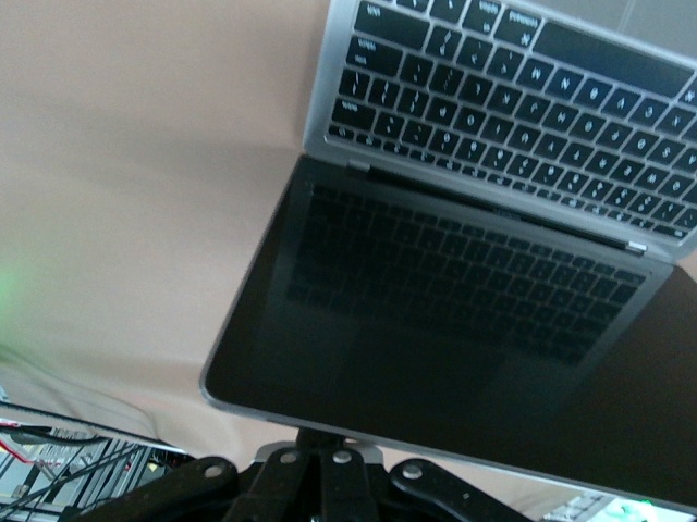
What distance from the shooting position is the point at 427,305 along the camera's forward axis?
0.214 metres

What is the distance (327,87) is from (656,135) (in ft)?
0.683

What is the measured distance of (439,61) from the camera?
244mm

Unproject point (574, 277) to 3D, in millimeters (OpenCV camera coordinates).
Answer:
(144, 8, 272)

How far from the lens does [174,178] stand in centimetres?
31.3

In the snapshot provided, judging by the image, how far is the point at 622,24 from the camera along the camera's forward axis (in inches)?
8.87

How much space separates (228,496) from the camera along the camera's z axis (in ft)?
0.347

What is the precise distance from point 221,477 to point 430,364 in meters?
0.105

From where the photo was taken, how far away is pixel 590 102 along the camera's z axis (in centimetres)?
25.2

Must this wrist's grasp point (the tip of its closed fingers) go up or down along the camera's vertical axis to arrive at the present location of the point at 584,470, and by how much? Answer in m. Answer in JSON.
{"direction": "down", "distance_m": 0.019}

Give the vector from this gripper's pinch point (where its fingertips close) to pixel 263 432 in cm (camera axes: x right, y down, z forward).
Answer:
(-10.7, 15.8, 39.0)

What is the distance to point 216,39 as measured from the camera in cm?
24.9

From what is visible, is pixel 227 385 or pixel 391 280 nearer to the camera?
pixel 227 385

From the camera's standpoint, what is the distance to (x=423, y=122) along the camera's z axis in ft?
0.882

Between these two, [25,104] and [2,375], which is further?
[2,375]

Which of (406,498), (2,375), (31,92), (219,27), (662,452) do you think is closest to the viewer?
(406,498)

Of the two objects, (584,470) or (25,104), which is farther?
(25,104)

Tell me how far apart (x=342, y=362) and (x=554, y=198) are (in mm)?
211

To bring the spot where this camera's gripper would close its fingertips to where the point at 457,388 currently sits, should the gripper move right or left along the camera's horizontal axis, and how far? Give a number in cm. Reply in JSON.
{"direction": "right", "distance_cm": 5.6}

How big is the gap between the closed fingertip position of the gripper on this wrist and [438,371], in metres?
0.055

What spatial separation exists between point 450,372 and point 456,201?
15.2 centimetres

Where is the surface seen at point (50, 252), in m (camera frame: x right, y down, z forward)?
(-0.268, -0.012, 0.372)

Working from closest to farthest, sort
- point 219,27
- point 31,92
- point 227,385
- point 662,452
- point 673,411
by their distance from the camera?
point 227,385 < point 662,452 < point 673,411 < point 219,27 < point 31,92

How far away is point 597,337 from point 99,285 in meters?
0.408

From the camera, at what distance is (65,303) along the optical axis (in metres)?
0.417

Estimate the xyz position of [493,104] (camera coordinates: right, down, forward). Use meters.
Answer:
(0.087, -0.099, 0.258)

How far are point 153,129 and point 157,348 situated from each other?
0.839ft
